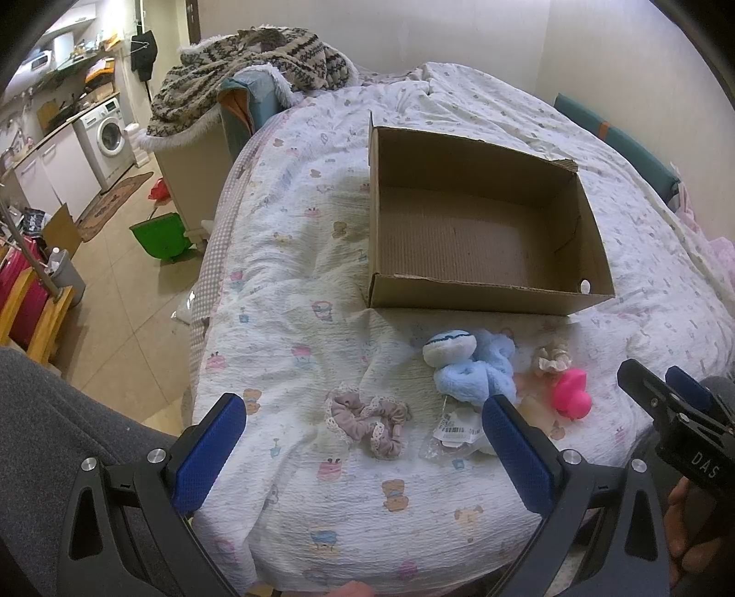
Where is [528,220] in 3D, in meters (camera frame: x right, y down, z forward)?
(0.249, -0.140, 0.360)

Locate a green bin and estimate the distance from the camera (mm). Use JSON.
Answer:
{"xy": [161, 234], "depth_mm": 872}

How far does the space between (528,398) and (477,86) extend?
1.445 meters

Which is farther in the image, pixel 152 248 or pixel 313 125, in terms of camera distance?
pixel 152 248

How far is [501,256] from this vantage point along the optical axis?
0.339 meters

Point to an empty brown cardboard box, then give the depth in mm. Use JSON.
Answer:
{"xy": [483, 285], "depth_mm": 222}

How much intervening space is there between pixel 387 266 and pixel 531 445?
0.276 metres

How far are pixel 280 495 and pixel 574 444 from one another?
0.883 ft

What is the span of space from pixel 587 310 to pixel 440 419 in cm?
29.6

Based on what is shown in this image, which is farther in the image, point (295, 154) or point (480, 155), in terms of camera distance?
point (295, 154)

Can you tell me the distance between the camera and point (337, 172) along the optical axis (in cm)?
45.4

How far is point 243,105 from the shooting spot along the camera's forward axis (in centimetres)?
40.2

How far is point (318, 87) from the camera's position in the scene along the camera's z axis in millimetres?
670

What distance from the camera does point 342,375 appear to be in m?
0.255

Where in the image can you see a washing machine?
(108, 133)

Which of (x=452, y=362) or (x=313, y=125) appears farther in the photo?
(x=313, y=125)

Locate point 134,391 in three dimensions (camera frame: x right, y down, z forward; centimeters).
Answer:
(-78.3, 26.9, 70.3)

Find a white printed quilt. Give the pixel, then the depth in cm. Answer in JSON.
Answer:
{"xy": [299, 322], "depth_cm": 28.2}

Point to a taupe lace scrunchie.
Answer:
[368, 418]

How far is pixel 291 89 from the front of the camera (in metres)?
0.582

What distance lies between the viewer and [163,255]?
0.959 m

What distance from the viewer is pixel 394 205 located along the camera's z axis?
354 mm

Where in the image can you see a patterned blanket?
(248, 69)
